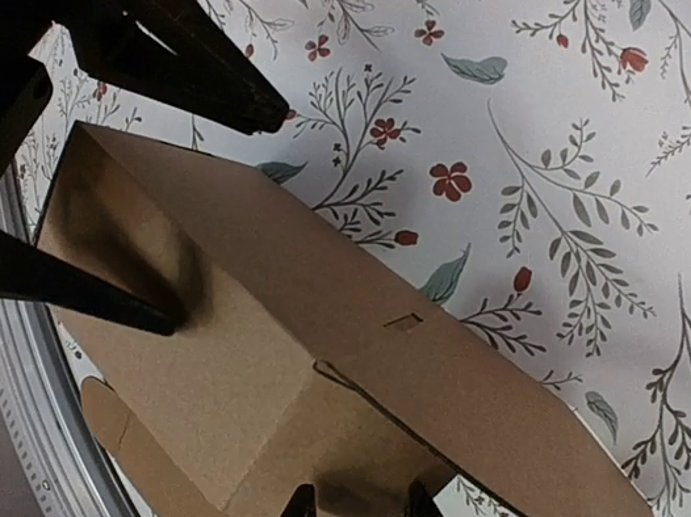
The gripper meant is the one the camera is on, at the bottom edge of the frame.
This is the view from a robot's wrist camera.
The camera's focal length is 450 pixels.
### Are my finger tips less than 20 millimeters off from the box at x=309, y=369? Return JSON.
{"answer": false}

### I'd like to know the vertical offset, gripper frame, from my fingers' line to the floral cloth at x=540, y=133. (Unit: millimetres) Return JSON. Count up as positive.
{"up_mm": 70}

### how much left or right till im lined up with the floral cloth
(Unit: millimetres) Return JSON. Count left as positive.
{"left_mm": -72}

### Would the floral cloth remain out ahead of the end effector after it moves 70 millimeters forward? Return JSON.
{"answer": true}

